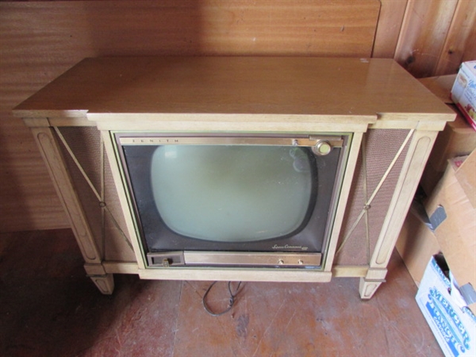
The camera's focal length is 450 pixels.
Depth-wise, the wooden cabinet top at <236, 89> or the cardboard box at <416, 244>: which comes first? Reply in plain English.

The nearer to the camera, of the wooden cabinet top at <236, 89> and the cardboard box at <416, 244>, is the wooden cabinet top.

distance from camera to the speaker grille cloth at <381, 201>? Use feet. Reply in plain English.

The z-distance from the camera to the speaker grille cloth at <381, 201> is 4.1 feet.

Let me know whether the tv screen at <232, 191> is farther from the camera than 2 feet.

Yes

